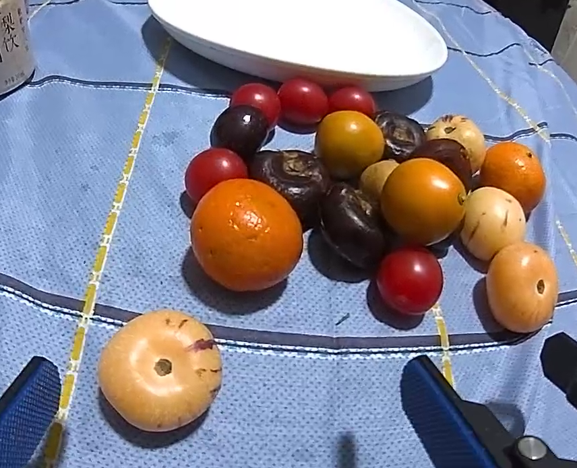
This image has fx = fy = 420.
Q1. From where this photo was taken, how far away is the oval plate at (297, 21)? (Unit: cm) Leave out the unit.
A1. 35.1

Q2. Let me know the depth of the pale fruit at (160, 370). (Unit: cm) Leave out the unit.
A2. 11.8

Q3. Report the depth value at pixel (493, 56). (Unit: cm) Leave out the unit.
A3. 41.8

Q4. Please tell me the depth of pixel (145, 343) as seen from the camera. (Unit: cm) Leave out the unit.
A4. 12.0

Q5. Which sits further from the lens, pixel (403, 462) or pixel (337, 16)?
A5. pixel (337, 16)

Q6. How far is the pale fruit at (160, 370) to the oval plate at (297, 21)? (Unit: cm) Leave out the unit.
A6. 33.8

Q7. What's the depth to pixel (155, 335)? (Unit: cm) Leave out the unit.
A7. 12.2

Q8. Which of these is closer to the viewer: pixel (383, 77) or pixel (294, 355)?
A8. pixel (294, 355)

